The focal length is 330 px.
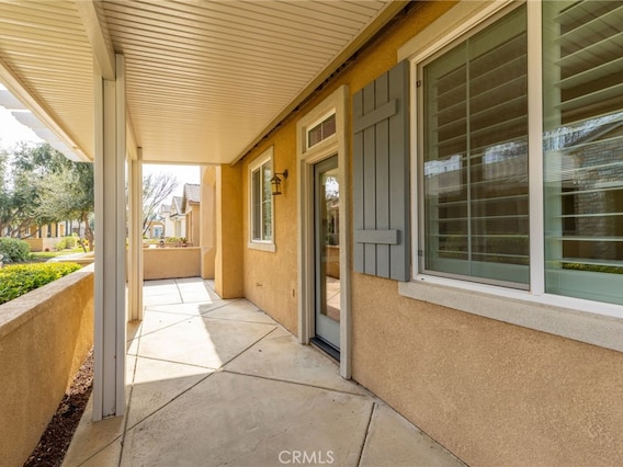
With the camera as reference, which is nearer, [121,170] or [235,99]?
[121,170]

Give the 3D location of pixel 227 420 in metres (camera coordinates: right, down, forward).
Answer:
(-0.65, 1.44, 2.50)

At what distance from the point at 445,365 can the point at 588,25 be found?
6.44 ft

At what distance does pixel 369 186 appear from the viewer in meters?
2.81

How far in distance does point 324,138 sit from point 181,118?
187 cm

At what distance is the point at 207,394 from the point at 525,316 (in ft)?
8.38

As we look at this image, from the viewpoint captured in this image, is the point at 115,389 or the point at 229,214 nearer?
the point at 115,389

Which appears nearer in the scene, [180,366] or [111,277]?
[111,277]

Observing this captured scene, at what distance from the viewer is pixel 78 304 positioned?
3.23m

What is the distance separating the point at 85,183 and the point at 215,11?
14.0 m

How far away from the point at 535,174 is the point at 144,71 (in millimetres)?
3112

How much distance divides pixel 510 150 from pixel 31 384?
324 centimetres

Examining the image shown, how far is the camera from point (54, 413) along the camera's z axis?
2451mm

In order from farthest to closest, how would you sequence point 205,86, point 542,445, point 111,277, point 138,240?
point 138,240 > point 205,86 > point 111,277 > point 542,445

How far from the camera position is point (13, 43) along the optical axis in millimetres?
2380

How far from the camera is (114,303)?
100 inches

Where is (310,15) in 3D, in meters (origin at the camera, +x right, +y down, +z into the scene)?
(-0.01, -1.51, 2.26)

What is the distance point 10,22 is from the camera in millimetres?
2134

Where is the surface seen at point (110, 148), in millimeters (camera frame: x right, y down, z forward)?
(-1615, -681, 2555)

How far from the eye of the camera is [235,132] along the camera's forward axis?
4741 mm

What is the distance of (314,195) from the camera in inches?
163

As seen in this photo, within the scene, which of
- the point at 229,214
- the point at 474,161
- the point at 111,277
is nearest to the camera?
the point at 474,161

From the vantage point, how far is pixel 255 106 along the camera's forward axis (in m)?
3.82
